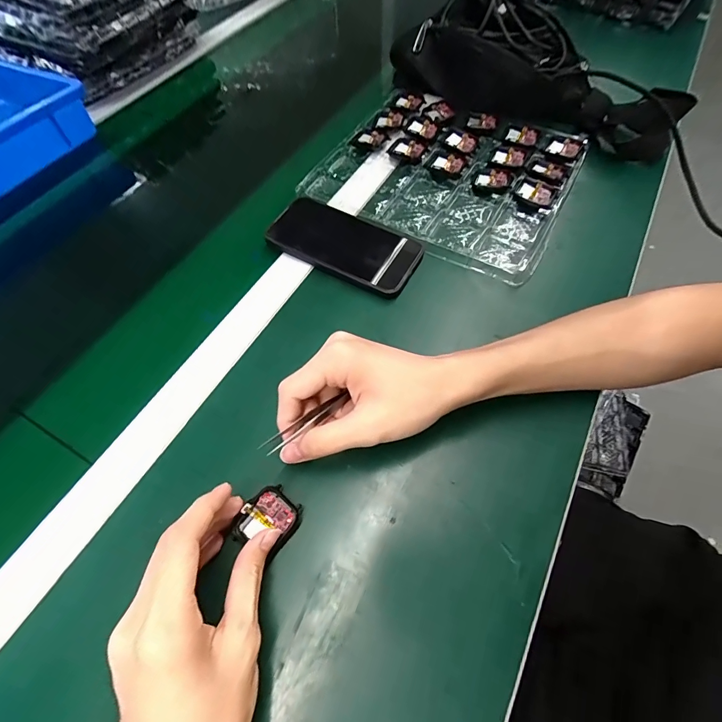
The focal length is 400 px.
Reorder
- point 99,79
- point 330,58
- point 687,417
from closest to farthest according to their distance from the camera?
point 99,79 → point 687,417 → point 330,58

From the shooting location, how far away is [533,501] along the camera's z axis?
0.298m

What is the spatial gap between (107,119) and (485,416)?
28.57 inches

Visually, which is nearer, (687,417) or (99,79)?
(99,79)

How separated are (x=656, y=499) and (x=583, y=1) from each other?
2.963 feet

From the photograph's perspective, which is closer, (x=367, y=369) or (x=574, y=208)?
(x=367, y=369)

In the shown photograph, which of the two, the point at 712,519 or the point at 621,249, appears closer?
the point at 621,249

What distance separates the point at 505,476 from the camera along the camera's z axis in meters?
0.307

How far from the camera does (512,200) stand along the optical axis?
45.6 centimetres

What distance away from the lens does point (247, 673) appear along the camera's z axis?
21.8cm

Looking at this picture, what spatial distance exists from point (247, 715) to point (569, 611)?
1.199 ft

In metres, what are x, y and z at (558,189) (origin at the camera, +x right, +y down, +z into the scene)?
(0.228, -0.198, 0.456)

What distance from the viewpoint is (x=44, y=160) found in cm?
51.5

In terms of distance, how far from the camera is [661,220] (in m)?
0.581

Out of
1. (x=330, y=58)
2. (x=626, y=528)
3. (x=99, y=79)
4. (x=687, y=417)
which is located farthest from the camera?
(x=330, y=58)

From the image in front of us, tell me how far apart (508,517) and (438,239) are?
0.286m

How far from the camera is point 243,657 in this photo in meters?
0.219

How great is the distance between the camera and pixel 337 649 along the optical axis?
0.840 feet

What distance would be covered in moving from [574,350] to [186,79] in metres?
0.832

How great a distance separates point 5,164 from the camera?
48.4cm

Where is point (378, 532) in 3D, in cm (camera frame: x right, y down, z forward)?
(1.3, 12.6, 29.1)

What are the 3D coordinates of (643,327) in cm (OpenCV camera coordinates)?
(22.3, -2.6, 31.1)

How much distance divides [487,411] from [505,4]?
1.773 ft
